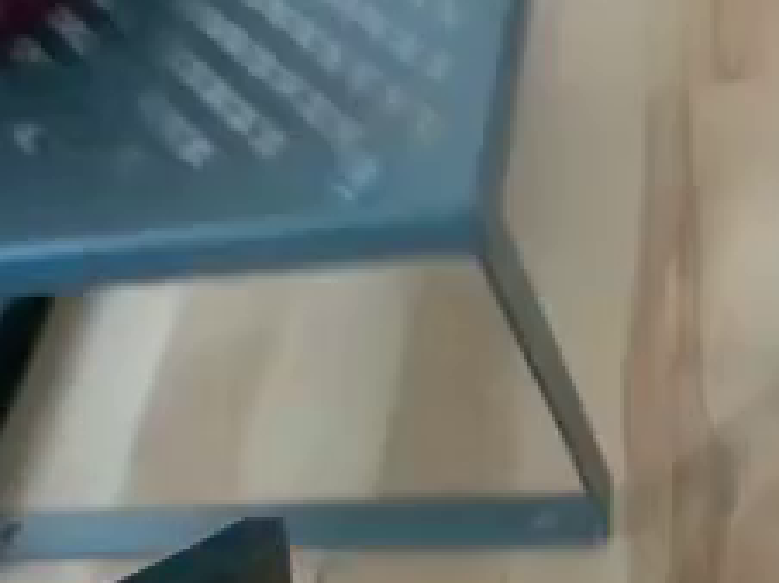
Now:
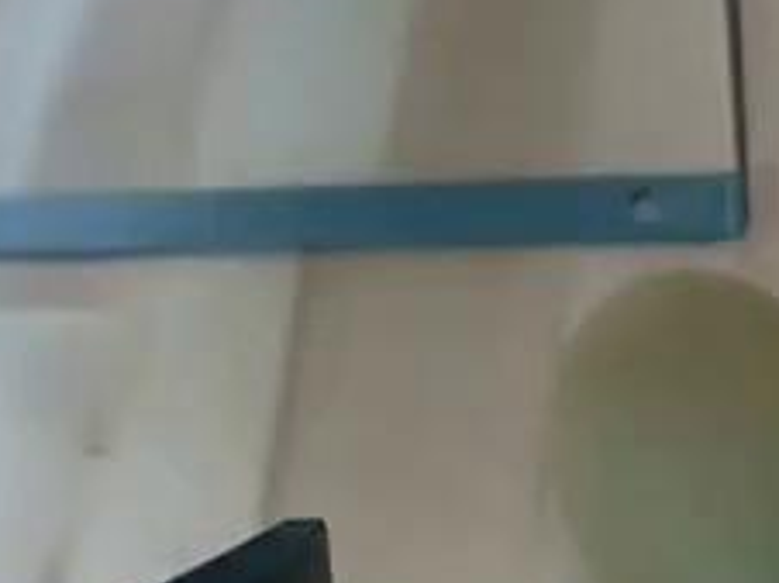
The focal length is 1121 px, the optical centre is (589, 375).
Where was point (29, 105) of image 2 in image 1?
[121, 439]
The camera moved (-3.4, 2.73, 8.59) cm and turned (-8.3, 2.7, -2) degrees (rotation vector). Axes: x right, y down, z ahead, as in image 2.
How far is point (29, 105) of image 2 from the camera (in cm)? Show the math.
Same point in image 1: (121, 439)
Lens distortion: small
With the camera's turn undone = (121, 439) rotated by (8.3, -2.7, 2) degrees = (57, 258)
Shift in y = 258 - 105 = 153 px
Pixels from centre = 258 - 375 = -117 px
Depth = (focal length · move down - pixels from centre · move ahead) / shift = (1121 · 2.73 - (-117) · 8.59) / 153 = (3060.33 - (-1005.03)) / 153 = 4065.36 / 153 = 26.6 cm
